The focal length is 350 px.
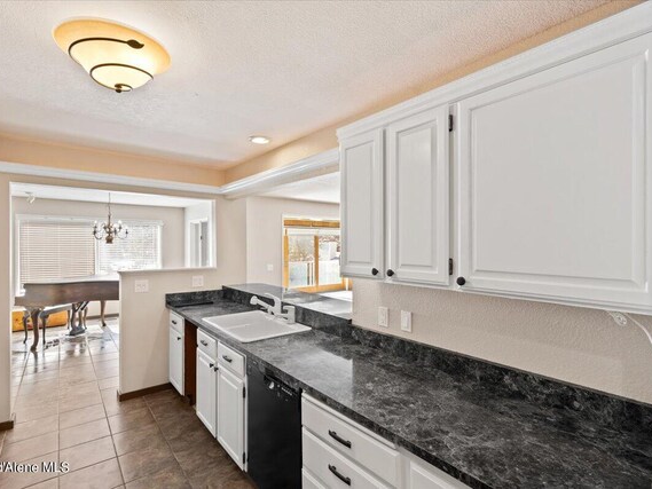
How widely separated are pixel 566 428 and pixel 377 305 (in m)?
1.10

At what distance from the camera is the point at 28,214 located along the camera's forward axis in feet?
19.4

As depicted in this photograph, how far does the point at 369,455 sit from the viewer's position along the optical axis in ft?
4.25

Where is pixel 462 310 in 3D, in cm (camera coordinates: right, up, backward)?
(68, -33, -177)

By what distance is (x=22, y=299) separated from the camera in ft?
14.8

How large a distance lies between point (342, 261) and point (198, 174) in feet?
8.26

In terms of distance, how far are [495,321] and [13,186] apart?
12.1ft

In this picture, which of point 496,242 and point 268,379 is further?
point 268,379

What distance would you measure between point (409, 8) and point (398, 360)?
165cm

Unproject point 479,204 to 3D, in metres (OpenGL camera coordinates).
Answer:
(0.58, 0.15, -1.34)

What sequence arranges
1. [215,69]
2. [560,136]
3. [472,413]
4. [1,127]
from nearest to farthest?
1. [560,136]
2. [472,413]
3. [215,69]
4. [1,127]

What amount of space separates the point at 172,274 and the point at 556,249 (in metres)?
3.40

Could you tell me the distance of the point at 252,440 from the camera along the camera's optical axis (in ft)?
6.77

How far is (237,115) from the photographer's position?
234 cm

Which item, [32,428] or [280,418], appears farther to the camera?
[32,428]

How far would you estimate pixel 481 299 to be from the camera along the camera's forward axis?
1690mm

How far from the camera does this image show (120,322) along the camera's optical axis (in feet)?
10.8

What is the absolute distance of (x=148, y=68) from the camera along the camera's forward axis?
1.60 metres

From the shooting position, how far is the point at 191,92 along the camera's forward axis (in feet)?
6.51

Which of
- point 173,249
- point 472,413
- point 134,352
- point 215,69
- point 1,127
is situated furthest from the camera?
point 173,249

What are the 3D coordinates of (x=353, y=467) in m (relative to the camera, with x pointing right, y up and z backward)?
(0.11, -0.87, -1.37)

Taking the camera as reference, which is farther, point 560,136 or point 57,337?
point 57,337

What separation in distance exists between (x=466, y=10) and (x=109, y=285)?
5.58 meters
